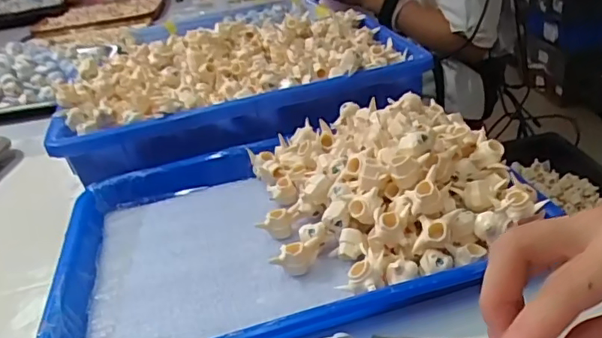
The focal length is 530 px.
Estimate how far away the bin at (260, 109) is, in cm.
58.2
